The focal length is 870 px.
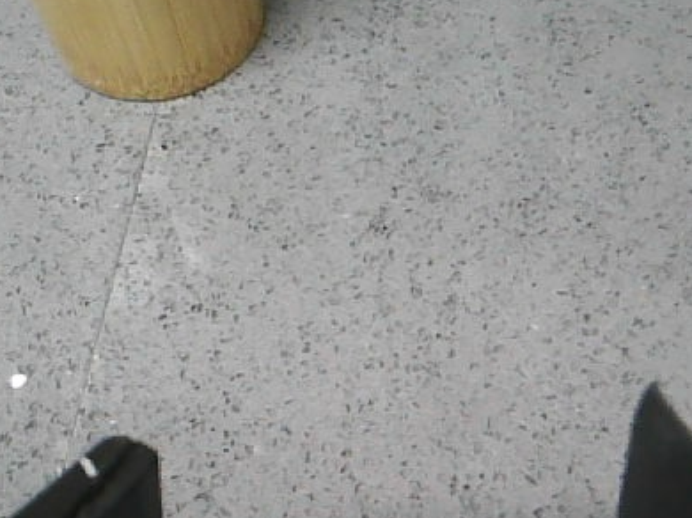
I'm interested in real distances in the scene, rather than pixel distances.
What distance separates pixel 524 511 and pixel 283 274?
0.340 ft

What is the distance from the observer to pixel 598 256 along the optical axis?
0.277 metres

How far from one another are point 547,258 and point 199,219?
116 mm

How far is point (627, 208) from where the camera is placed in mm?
285

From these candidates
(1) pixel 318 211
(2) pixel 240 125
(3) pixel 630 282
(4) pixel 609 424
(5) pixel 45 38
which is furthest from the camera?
(5) pixel 45 38

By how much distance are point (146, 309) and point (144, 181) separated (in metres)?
0.050

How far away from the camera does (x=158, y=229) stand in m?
0.294

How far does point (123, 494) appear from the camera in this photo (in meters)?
0.101

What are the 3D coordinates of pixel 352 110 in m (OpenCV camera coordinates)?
(0.002, -0.053, 0.313)

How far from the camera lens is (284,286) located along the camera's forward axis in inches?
11.01

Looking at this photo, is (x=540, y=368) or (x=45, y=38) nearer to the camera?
(x=540, y=368)

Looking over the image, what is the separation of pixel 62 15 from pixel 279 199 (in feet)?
0.304

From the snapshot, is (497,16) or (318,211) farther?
(497,16)

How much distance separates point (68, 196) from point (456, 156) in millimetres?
134

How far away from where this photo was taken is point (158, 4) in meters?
0.284

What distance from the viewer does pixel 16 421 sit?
26.3cm

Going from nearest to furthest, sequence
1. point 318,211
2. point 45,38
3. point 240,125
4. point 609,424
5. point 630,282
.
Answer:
point 609,424
point 630,282
point 318,211
point 240,125
point 45,38

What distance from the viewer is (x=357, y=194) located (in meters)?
0.295

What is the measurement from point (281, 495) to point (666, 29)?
0.219 m

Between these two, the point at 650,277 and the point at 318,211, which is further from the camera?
the point at 318,211

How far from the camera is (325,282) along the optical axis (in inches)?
10.98

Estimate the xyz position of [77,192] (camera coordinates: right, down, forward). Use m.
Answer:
(-0.092, -0.023, 0.303)

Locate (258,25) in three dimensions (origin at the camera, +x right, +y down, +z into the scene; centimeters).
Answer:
(-3.3, -8.8, 33.1)
